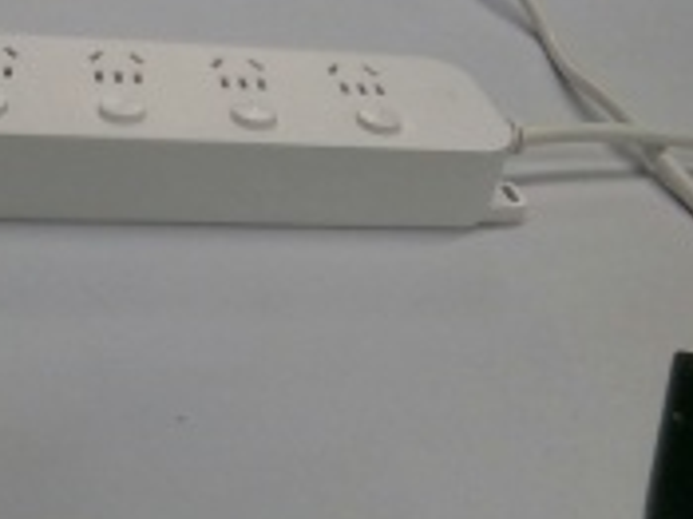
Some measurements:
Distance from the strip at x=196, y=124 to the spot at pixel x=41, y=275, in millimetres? about 67 millimetres
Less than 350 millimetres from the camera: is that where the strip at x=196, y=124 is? yes
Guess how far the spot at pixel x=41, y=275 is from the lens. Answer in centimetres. about 24.4 centimetres
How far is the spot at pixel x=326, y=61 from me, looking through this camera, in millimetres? about 321 millimetres
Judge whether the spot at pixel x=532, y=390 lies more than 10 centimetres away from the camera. yes
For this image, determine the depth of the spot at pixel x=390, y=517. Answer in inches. about 8.0 inches
